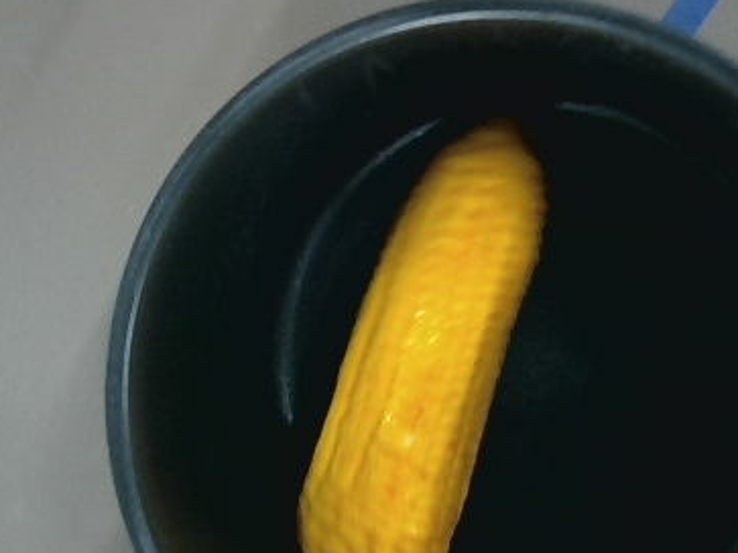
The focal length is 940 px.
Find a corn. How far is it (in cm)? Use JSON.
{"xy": [385, 490], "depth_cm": 24.5}
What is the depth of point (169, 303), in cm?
22.7
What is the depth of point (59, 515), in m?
0.322
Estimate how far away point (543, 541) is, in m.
0.272
